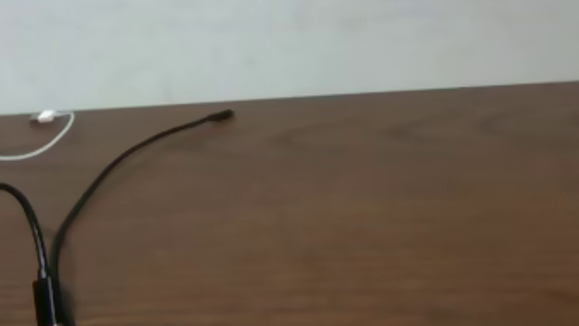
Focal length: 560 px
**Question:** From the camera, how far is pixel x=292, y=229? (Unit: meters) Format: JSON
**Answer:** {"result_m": 0.411}

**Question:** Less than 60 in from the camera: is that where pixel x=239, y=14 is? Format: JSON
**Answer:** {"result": true}

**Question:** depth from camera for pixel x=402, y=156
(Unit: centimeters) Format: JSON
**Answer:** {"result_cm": 49.8}

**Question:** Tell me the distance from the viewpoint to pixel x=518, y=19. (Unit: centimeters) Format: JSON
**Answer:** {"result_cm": 59.3}

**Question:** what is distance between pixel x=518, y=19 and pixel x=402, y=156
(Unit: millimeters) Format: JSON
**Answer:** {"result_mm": 235}

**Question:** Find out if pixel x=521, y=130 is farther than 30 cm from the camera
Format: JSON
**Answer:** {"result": true}

